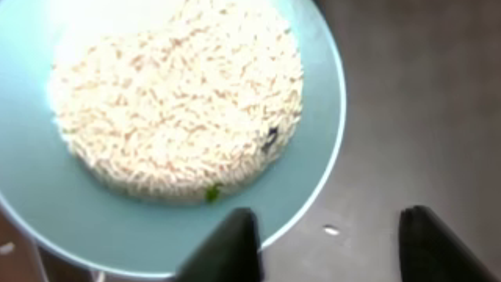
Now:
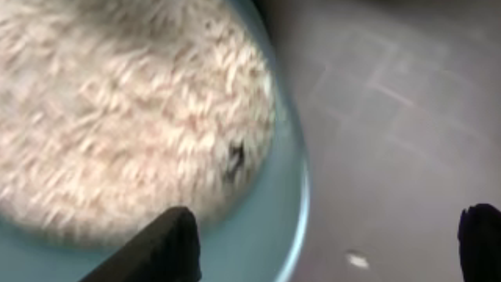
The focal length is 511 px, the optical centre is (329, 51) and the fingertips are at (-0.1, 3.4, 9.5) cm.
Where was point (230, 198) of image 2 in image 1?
[264, 163]
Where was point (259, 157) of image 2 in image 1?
[287, 136]
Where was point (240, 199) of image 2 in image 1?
[270, 165]
